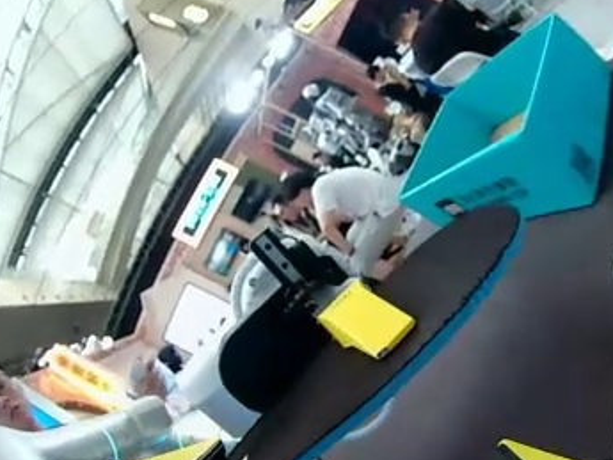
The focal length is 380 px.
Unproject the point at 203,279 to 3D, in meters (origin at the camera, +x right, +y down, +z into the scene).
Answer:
(-1.851, 0.825, 6.490)

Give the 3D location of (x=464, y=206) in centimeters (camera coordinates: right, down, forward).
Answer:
(25.9, -4.6, 58.5)

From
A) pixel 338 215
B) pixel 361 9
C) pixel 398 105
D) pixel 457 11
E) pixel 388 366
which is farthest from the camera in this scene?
pixel 361 9

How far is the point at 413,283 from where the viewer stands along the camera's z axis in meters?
0.184

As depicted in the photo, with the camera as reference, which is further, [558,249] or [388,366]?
[558,249]

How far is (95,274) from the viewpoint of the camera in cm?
647.2

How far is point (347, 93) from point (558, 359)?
4.790 m

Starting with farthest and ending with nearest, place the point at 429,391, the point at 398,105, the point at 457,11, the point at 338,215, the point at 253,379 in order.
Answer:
the point at 398,105, the point at 338,215, the point at 457,11, the point at 429,391, the point at 253,379

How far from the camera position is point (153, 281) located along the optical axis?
692.5cm

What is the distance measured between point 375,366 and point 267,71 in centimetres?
683.1

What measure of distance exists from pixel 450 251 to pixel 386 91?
4340 mm

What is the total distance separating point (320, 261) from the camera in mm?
236

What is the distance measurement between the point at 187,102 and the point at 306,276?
21.809ft

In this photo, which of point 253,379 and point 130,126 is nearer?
point 253,379

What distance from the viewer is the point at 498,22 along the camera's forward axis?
2.970m

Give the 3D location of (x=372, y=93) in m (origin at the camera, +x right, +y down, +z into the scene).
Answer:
(0.921, -2.126, 5.415)

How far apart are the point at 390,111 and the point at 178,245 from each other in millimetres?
4450

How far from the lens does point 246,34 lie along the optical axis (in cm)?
586.6

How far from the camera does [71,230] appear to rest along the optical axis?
591.1cm

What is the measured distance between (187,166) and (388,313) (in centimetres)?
719.3

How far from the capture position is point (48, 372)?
12.920ft

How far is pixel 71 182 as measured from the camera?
566.7 centimetres
